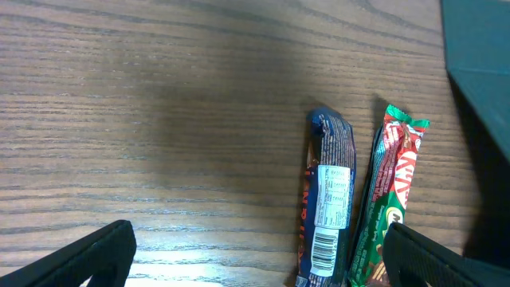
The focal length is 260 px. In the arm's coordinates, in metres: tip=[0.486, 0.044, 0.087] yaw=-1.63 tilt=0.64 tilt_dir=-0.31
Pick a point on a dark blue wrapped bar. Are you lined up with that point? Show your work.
Dark blue wrapped bar: pixel (327, 200)
Where the gripper would land, going straight down: (231, 211)
Error right in the picture: about 0.061 m
Error up in the picture: about 0.009 m
Picture right, in the arm's axes = (cos(yaw), sin(yaw)) = (cos(-1.63), sin(-1.63)) = (-0.059, -0.998)
Picture up, in the arm's axes = (-sin(yaw), cos(yaw)) = (0.998, -0.059)
Move = error right * picture right + error up * picture up = 0.061 * (-0.059, -0.998) + 0.009 * (0.998, -0.059) = (0.005, -0.061) m
Goal = tip + move = (0.486, 0.044) + (0.005, -0.061) = (0.491, -0.017) m
Length of the move = sqrt(0.005^2 + (-0.061)^2) = 0.061 m
Lined up (within 0.02 m)? 0.061 >= 0.02, so no
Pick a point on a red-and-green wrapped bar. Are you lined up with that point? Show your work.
Red-and-green wrapped bar: pixel (394, 191)
Where the gripper would land, going straight down: (231, 211)
Error right in the picture: about 0.112 m
Error up in the picture: about 0.015 m
Picture right, in the arm's axes = (cos(yaw), sin(yaw)) = (cos(-1.63), sin(-1.63)) = (-0.059, -0.998)
Picture up, in the arm's axes = (-sin(yaw), cos(yaw)) = (0.998, -0.059)
Move = error right * picture right + error up * picture up = 0.112 * (-0.059, -0.998) + 0.015 * (0.998, -0.059) = (0.008, -0.113) m
Goal = tip + move = (0.486, 0.044) + (0.008, -0.113) = (0.494, -0.069) m
Length of the move = sqrt(0.008^2 + (-0.113)^2) = 0.113 m
Lined up (within 0.02 m)? 0.113 >= 0.02, so no
